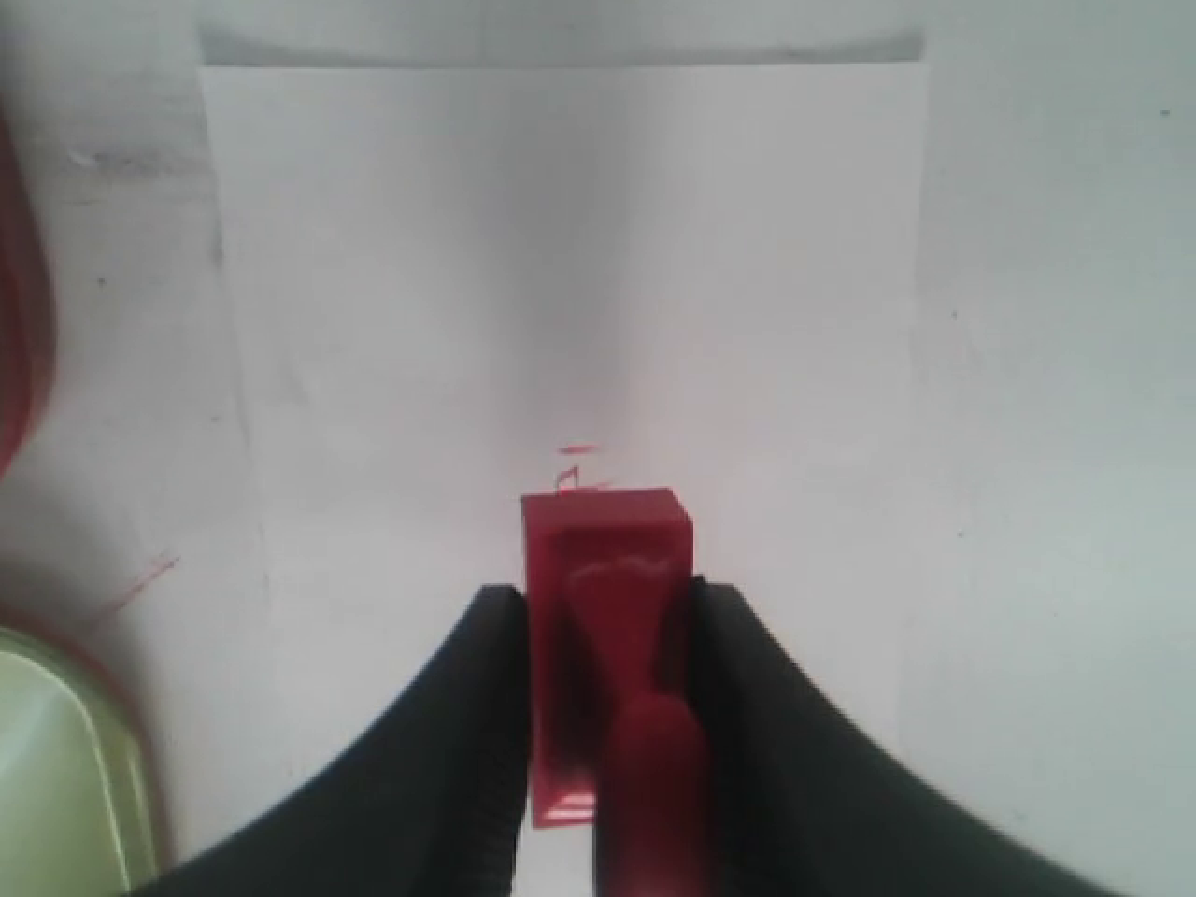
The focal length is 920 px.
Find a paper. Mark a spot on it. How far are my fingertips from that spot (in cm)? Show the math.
Where the fingertips would meet: pixel (607, 652), depth ≈ 12.0 cm
Paper: pixel (492, 271), depth ≈ 14.0 cm
Ahead = object depth - fingertip depth = 14.0 - 12.0 = 2.0 cm
Right of the fingertips ≈ -1.7 cm
Down from the fingertips ≈ -5.2 cm
Distance = sqrt(ahead^2 + right^2 + down^2) = sqrt(2.0^2 + (-1.7)^2 + (-5.2)^2) = 5.8 cm
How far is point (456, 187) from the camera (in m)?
0.137
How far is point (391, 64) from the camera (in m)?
0.132
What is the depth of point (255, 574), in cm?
14.6
